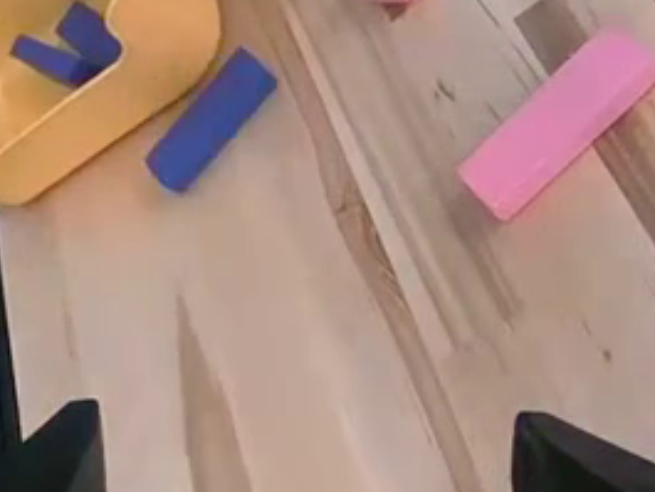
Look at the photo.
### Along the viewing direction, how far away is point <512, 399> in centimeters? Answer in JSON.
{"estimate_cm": 28.2}

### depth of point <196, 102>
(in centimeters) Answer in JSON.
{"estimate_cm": 40.9}

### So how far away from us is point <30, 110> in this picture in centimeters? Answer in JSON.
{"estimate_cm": 51.5}

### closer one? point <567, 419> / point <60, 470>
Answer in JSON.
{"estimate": "point <60, 470>"}

